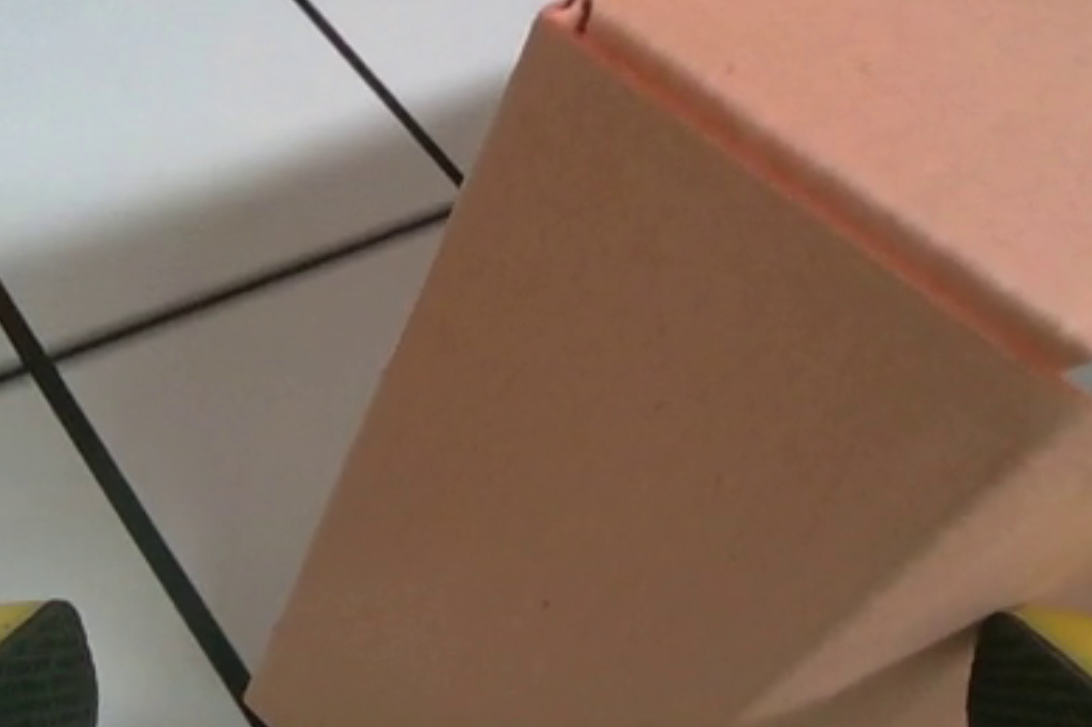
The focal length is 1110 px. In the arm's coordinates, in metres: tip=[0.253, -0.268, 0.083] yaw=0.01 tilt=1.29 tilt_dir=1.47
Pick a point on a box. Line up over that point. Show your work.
Box: pixel (748, 388)
Spot straight below the gripper: (533, 657)
Error right in the image ≈ 0.002 m
Error up in the image ≈ 0.005 m
Image right, in the arm's axes = (cos(yaw), sin(yaw)) = (cos(0.01), sin(0.01)) = (1.000, 0.010)
Image up, in the arm's axes = (-sin(yaw), cos(yaw)) = (-0.010, 1.000)
Move = error right × image right + error up × image up = 0.002 × (1.000, 0.010) + 0.005 × (-0.010, 1.000) = (0.002, 0.005) m
New position = tip + move = (0.253, -0.268) + (0.002, 0.005) = (0.255, -0.263) m
Length of the move = √(0.002² + 0.005²) = 0.005 m
Already lined up (within 0.02 m)? 0.005 < 0.02, so yes
